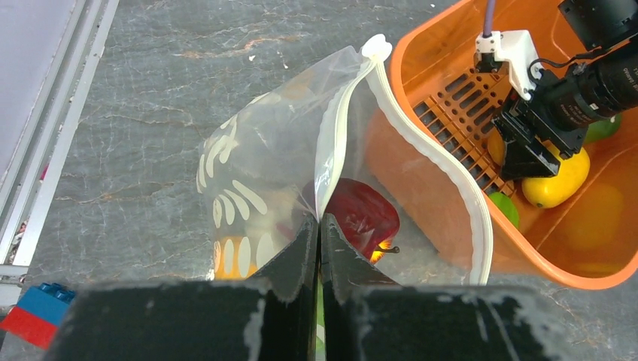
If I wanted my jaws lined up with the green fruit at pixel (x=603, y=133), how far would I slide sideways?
Roughly 35.7cm right.
